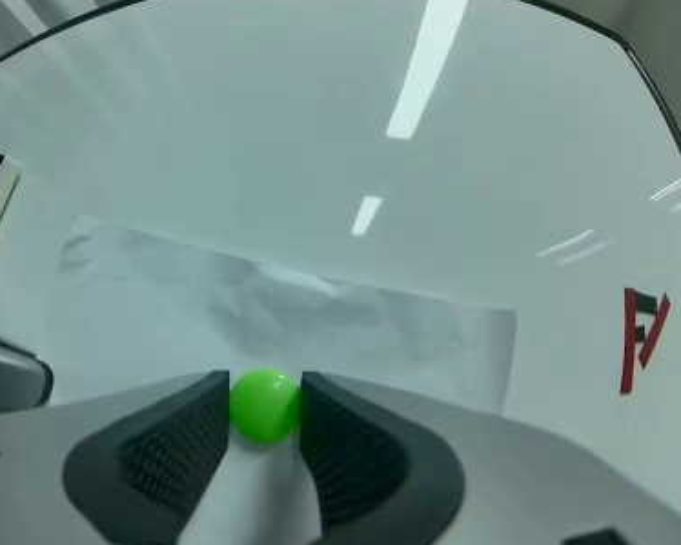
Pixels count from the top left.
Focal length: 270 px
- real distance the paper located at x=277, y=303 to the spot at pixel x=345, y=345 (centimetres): 3.3
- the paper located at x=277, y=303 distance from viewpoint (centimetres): 11.6
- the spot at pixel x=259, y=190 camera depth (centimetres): 12.9
